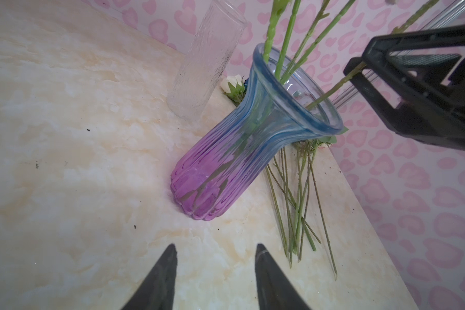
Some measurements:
Question for the scene: gripper goes 0.03 metres ahead in its facing direction — is the vase located at (271,121) still beyond it? Answer yes or no. Answer: Yes.
In the picture from the camera on the wrist, what's the up/down difference between the vase located at (271,121) and the gripper's direction line? Answer: Estimate: 0.047 metres up.
sideways move needed to align with the vase located at (271,121)? Answer: It comes to 0.049 metres to the right.
